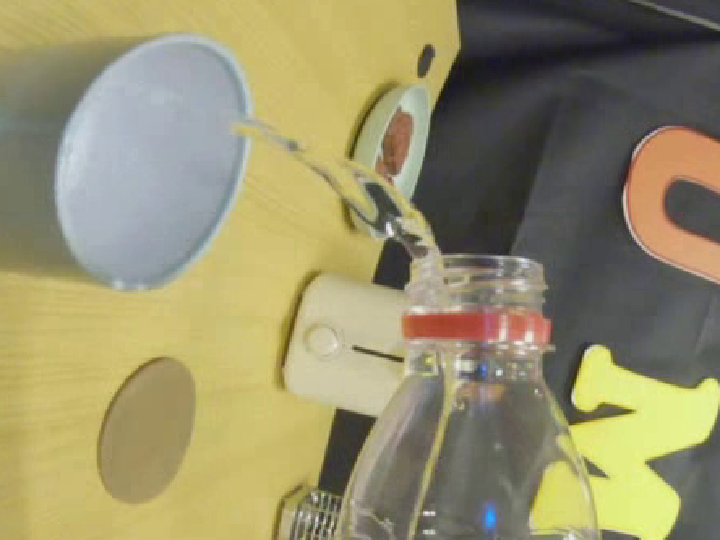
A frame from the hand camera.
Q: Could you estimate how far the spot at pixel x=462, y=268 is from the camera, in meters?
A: 0.106 meters.
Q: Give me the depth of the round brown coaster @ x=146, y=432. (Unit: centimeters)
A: 34.4 centimeters.
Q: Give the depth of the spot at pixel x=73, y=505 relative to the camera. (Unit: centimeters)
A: 27.1 centimeters.
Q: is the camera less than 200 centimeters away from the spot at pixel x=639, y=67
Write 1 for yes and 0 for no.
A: 1
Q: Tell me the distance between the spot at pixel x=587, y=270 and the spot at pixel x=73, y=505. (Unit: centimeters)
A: 78.2 centimeters.
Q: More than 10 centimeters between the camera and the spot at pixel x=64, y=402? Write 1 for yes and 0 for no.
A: 1
